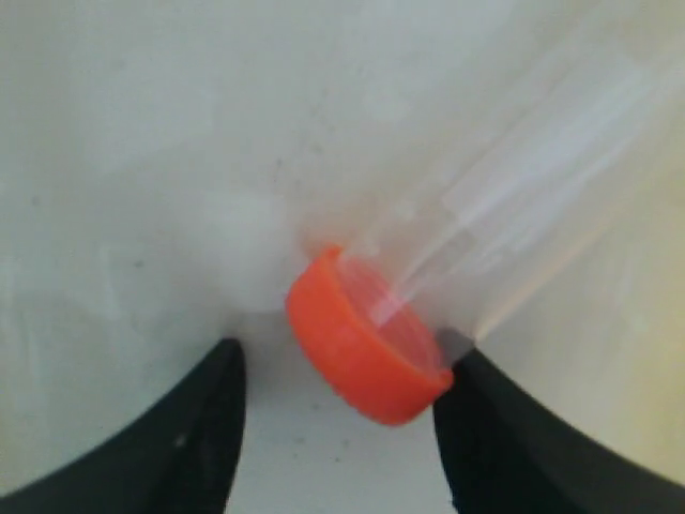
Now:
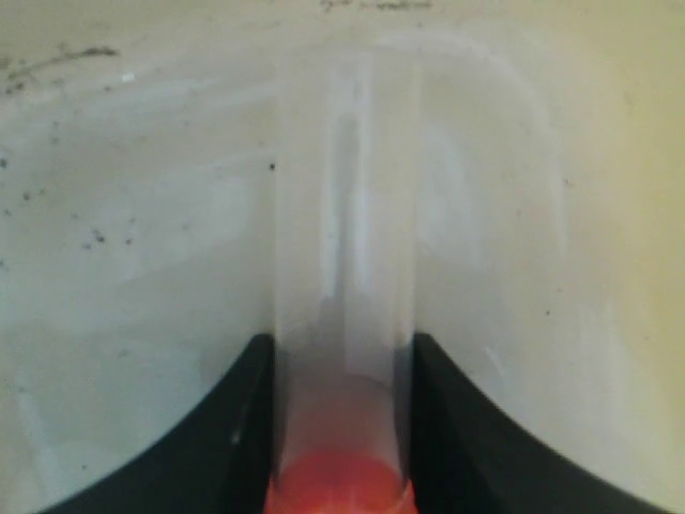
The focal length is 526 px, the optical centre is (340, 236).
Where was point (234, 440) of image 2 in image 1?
on the gripper
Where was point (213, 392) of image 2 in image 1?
on the gripper
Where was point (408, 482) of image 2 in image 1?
on the gripper
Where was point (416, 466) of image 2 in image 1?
on the gripper
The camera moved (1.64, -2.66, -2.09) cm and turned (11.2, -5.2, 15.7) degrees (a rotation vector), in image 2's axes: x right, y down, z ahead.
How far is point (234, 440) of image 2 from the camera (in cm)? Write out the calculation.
Match in image 1: it moves with the camera, so can't triangulate
Depth by eye ≈ 7.5 cm
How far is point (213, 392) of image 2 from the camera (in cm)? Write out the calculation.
Match in image 1: it moves with the camera, so can't triangulate
Depth by eye ≈ 9.0 cm
